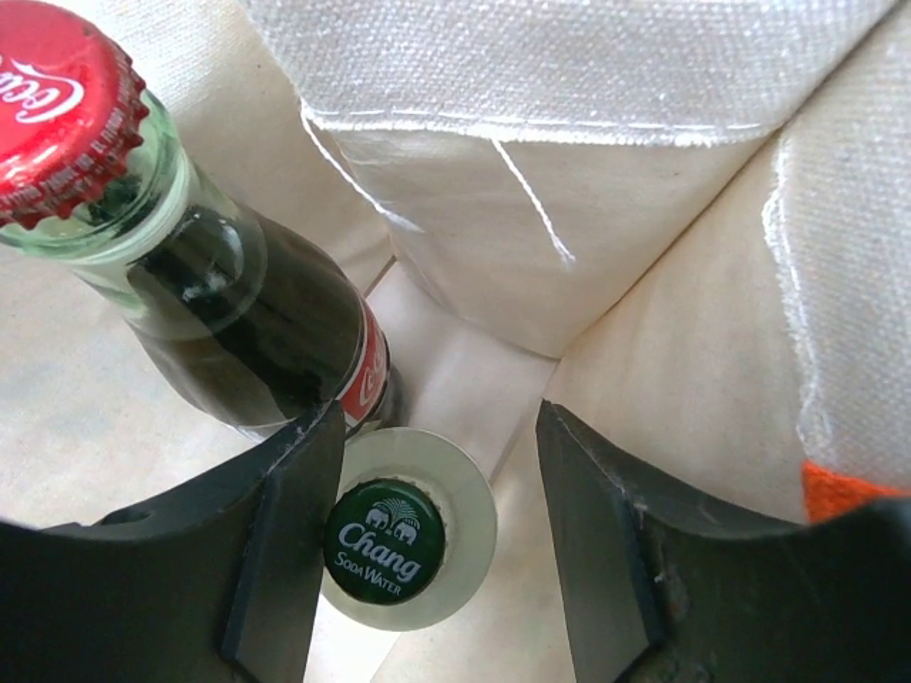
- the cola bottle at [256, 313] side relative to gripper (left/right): left
